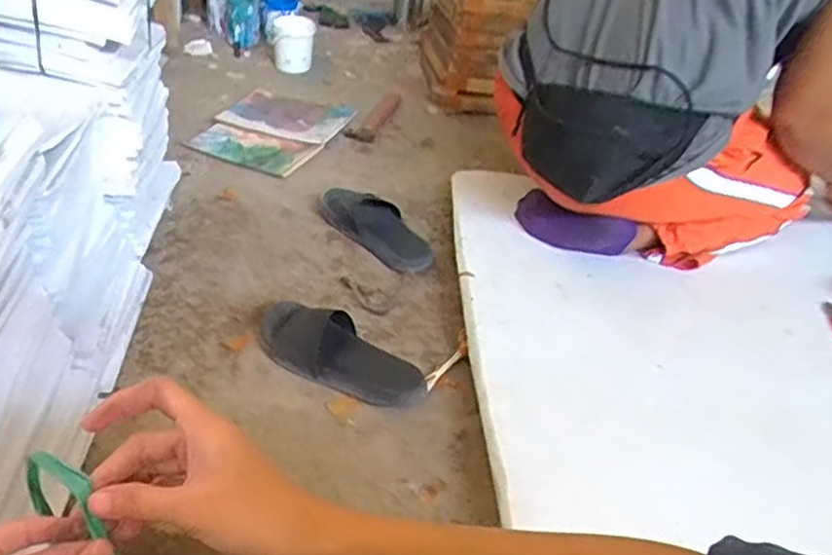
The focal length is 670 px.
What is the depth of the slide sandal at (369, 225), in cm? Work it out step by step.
Opposite edges: (327, 189), (431, 265)
Real span: about 24.4 cm
Span in the image = sqrt((431 - 327)^2 + (265 - 189)^2) = 129 px
Distance from the camera = focal length * real span / span in the image = 670 * 24.4 / 129 = 126.7 cm
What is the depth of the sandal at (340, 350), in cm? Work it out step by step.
Opposite edges: (259, 322), (428, 388)
Real span: about 26.6 cm
Span in the image = sqrt((428 - 259)^2 + (388 - 322)^2) = 181 px
Distance from the camera = focal length * real span / span in the image = 670 * 26.6 / 181 = 98.5 cm
